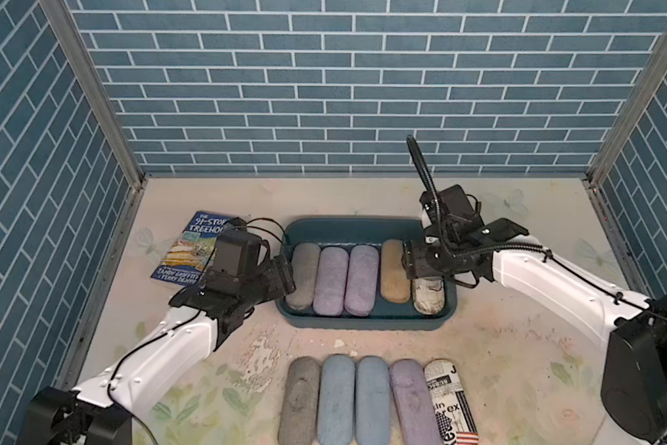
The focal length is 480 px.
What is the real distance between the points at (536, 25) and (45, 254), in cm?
104.2
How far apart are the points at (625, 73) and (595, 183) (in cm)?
32.3
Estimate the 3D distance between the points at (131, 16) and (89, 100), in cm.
22.8
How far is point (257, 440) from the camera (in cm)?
83.4
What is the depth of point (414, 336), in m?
0.964
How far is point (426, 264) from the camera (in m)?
0.816
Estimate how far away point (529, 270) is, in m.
0.588
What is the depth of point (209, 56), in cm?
101.5
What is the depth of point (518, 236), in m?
0.638
